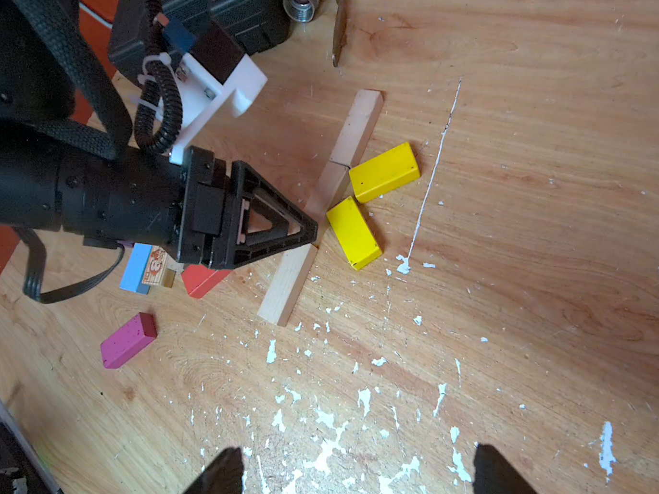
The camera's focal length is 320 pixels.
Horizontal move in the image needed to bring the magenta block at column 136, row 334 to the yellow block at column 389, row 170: right.
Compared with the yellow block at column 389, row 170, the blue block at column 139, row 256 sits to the left in the photo.
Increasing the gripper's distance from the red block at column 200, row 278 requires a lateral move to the right.
